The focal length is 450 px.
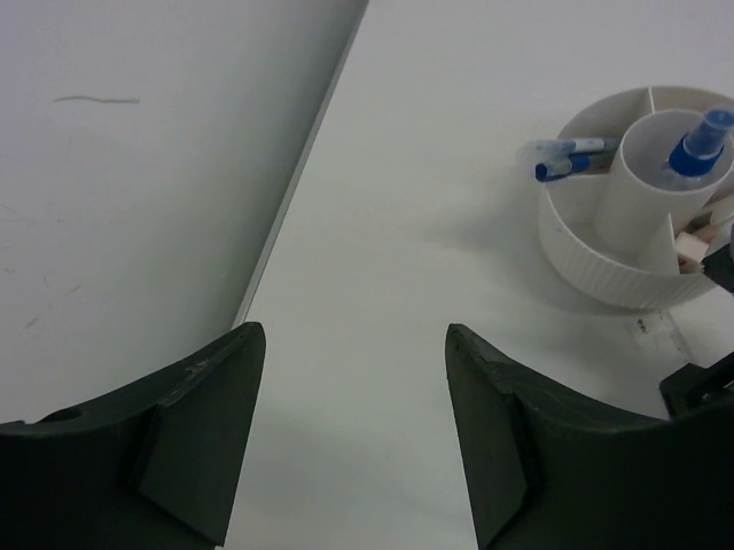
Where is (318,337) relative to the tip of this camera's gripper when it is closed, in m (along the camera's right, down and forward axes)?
(-0.042, 0.035, 0.258)

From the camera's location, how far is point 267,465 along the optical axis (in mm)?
377

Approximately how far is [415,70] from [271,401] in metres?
0.381

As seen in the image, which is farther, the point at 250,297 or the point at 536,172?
the point at 250,297

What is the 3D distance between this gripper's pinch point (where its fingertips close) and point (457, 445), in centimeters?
23.7

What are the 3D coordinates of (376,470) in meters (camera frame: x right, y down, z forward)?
(0.005, 0.150, 0.354)

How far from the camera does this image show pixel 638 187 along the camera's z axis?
27.6cm

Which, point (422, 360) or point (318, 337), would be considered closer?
point (422, 360)

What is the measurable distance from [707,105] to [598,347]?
187 mm

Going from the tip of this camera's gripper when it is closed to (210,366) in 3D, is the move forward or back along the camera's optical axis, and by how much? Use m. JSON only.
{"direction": "back", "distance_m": 0.046}

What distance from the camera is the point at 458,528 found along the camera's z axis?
32.4cm

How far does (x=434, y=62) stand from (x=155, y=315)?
0.400m

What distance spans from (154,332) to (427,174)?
1.033 ft

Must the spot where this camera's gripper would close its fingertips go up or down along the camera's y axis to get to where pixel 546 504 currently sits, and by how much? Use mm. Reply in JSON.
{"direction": "down", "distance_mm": 17}

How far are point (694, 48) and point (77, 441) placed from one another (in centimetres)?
55.1

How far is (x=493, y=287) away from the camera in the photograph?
1.258ft

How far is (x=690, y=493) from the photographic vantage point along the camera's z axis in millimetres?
40

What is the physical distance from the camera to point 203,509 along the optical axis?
0.097 m

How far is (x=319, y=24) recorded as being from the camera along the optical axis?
0.615 m

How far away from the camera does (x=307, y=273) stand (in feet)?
1.427

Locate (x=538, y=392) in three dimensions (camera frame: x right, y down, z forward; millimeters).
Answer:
(32, 21, 85)

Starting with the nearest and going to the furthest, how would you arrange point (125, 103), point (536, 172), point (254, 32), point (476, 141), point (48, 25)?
point (536, 172) → point (48, 25) → point (125, 103) → point (476, 141) → point (254, 32)

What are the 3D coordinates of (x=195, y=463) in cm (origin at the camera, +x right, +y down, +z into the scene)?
(-3.7, 3.8, 9.4)

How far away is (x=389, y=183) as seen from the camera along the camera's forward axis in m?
0.449

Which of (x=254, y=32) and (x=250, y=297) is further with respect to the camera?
(x=254, y=32)

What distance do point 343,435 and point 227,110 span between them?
14.16 inches

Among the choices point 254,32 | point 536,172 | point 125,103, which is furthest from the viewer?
point 254,32
